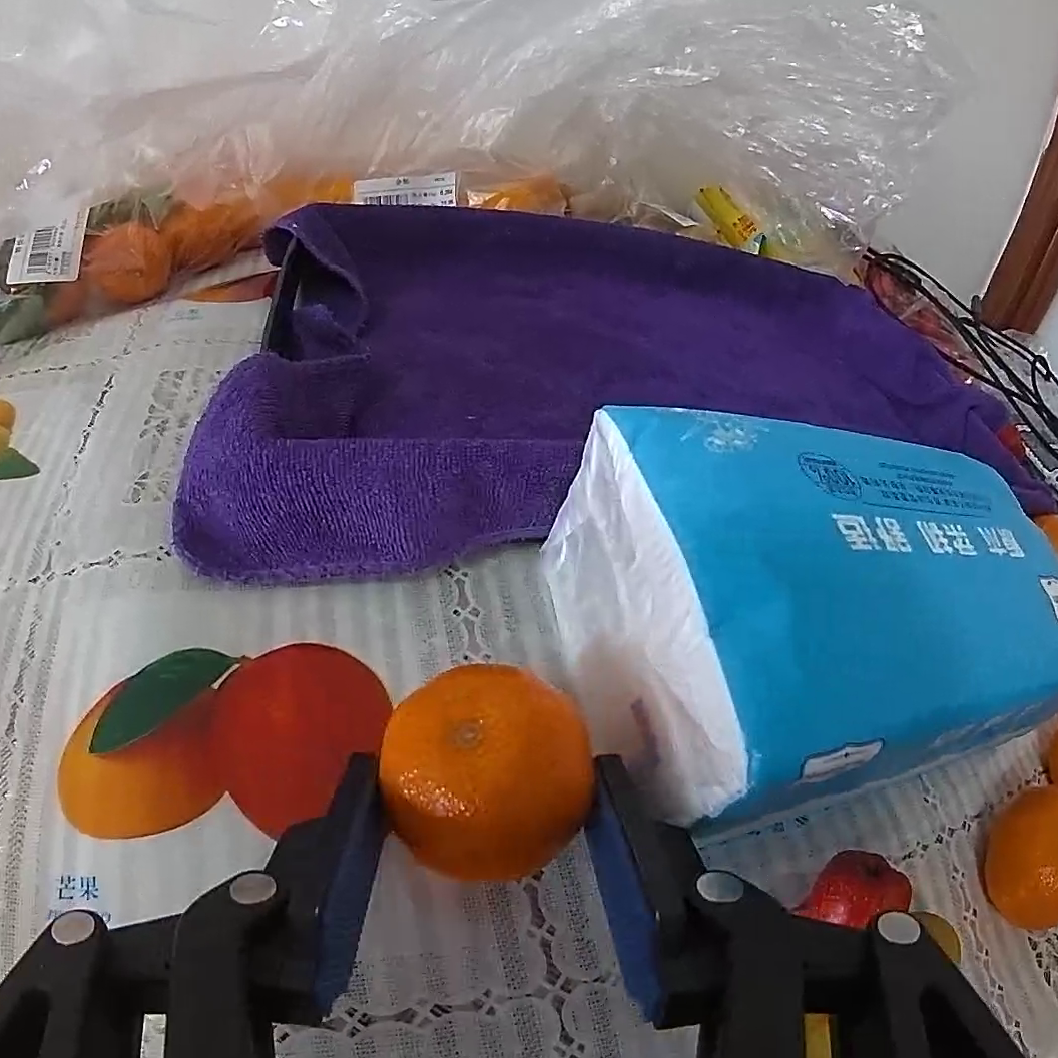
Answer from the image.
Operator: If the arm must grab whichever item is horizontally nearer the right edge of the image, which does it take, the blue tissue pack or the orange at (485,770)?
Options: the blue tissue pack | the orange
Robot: the blue tissue pack
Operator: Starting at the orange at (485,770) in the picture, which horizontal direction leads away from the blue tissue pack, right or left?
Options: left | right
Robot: left
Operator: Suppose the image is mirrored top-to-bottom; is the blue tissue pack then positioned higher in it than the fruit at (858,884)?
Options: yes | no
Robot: no
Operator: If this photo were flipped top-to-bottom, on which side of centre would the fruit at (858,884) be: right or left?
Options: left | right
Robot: right
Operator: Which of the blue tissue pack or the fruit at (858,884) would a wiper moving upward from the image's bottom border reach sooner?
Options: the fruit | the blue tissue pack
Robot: the fruit
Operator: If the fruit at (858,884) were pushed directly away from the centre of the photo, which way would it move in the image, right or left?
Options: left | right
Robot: right
